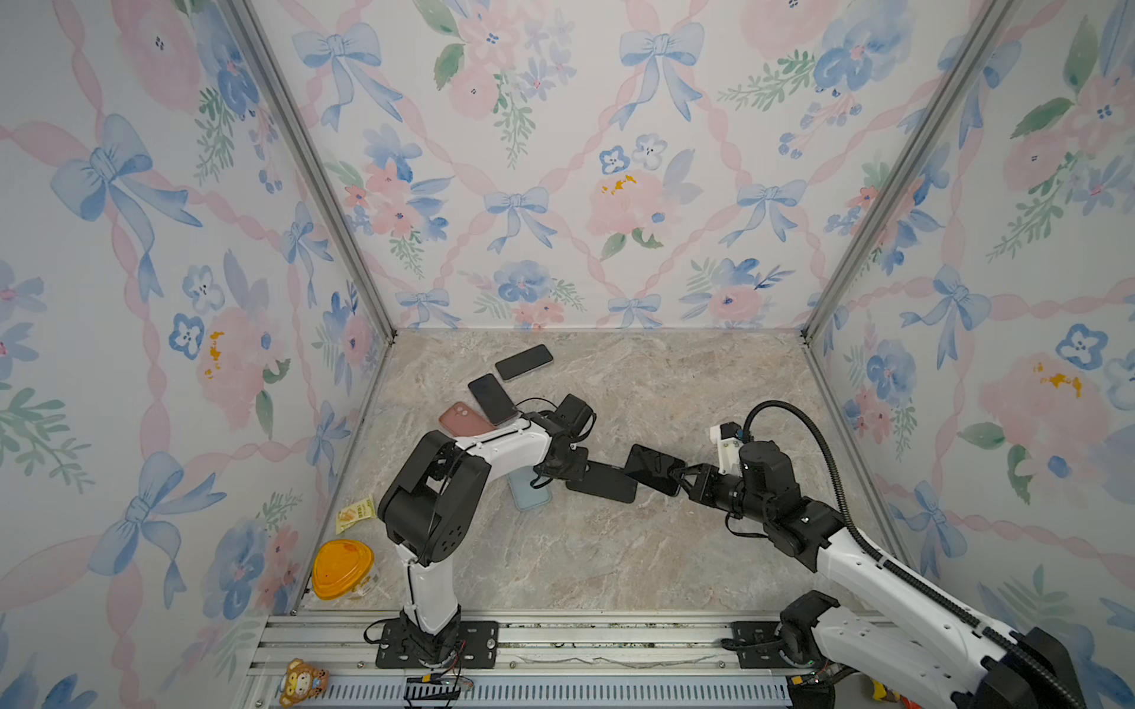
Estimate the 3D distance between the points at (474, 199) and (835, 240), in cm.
84.8
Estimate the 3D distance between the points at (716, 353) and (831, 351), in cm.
30.9
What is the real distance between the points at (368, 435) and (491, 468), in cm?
65.2
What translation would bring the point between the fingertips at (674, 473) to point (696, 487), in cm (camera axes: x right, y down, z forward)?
1.6, 0.2, -9.3
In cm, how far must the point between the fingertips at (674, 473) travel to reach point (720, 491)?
11.8
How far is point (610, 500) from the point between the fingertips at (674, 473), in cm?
17.6
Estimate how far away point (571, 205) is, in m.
0.989
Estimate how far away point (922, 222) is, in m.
0.878
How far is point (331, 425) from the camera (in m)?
0.992
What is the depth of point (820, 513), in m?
0.599
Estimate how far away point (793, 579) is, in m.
0.829
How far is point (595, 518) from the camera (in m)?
0.904
